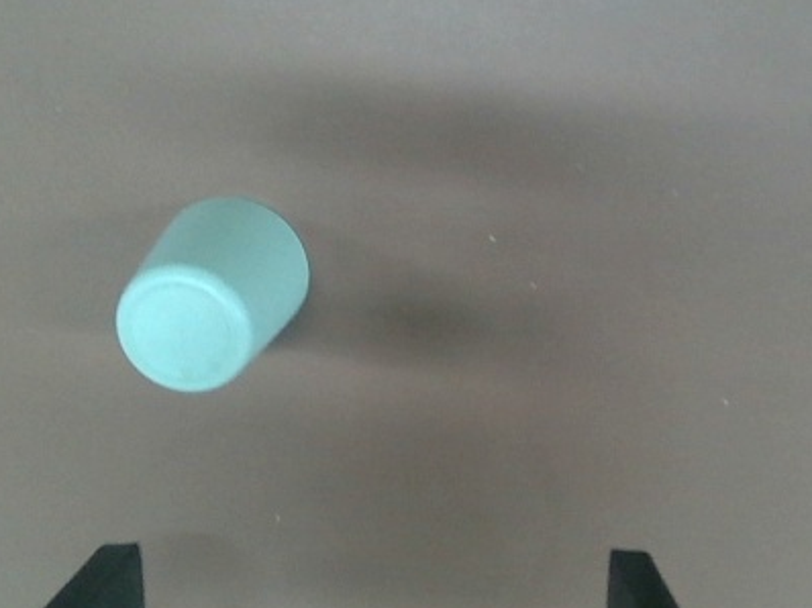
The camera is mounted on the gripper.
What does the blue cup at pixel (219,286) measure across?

approx. 6.7 cm

